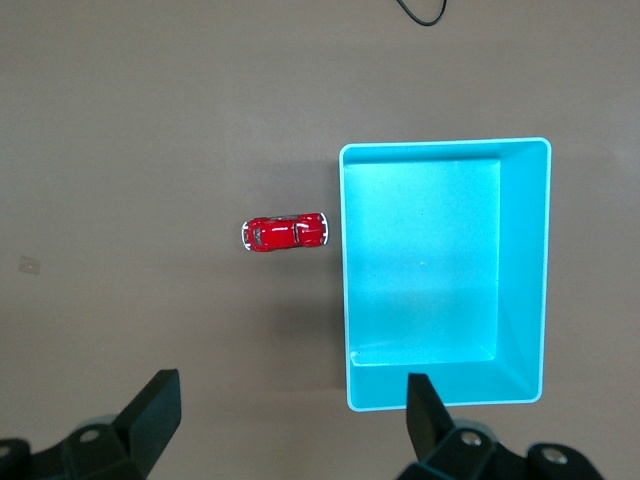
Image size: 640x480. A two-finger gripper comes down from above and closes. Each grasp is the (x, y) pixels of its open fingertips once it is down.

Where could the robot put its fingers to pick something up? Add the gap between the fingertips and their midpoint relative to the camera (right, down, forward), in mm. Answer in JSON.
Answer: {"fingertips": [[283, 209], [287, 254]], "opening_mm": 61, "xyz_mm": [-51, -13, 530]}

